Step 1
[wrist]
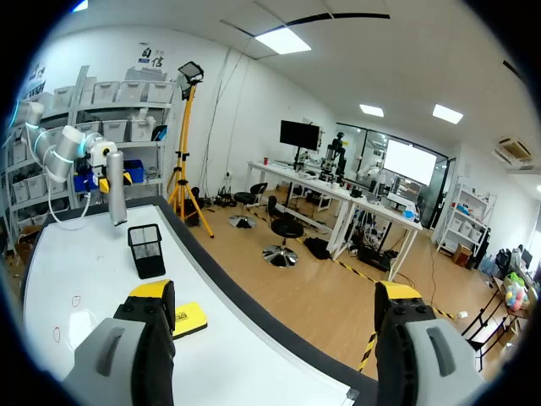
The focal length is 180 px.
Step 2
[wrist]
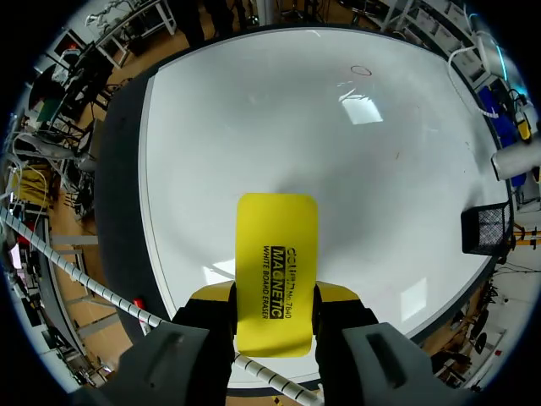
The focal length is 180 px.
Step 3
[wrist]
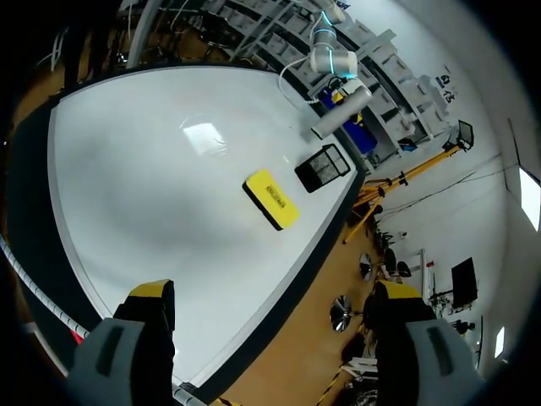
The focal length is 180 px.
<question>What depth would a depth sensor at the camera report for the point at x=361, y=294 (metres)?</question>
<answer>1.70</answer>
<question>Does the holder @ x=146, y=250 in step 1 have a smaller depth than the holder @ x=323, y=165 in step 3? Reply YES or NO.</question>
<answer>YES</answer>
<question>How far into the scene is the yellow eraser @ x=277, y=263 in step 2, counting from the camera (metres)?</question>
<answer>0.09</answer>
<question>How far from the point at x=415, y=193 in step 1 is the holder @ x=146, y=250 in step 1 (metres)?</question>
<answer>2.21</answer>
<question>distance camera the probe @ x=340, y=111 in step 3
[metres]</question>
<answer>0.37</answer>
